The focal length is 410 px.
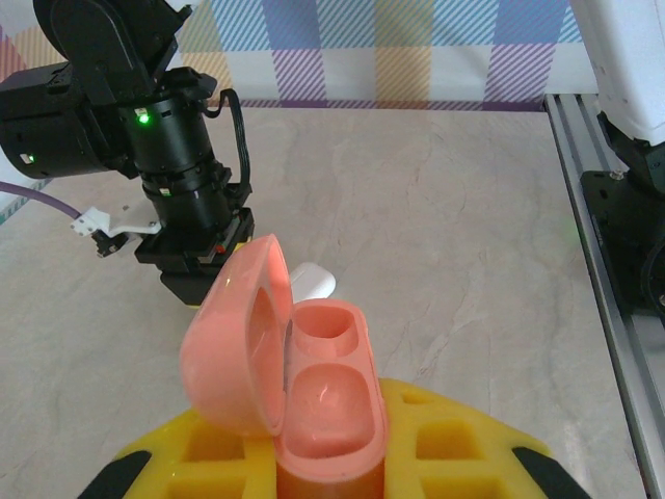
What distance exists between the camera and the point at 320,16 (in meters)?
0.63

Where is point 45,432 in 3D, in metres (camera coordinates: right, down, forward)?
(-0.229, 0.148, 0.328)

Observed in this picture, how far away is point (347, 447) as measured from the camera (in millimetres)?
70

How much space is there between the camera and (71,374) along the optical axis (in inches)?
14.34

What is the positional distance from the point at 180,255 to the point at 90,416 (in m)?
0.16

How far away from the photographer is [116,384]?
352 mm

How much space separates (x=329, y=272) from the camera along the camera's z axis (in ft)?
1.29

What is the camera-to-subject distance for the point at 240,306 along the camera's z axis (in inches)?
2.55

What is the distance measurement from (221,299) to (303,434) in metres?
0.03

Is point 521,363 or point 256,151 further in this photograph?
point 256,151

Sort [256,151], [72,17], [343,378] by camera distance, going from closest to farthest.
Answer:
[343,378]
[72,17]
[256,151]

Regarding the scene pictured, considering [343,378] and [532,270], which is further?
[532,270]

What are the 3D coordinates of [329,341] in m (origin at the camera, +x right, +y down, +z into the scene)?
(0.001, 0.022, 0.101)

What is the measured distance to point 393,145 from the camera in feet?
1.88

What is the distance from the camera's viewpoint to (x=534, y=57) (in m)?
0.60

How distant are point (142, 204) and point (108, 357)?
0.15m

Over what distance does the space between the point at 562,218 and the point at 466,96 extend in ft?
1.03

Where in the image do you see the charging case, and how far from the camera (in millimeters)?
[324,411], 78 millimeters
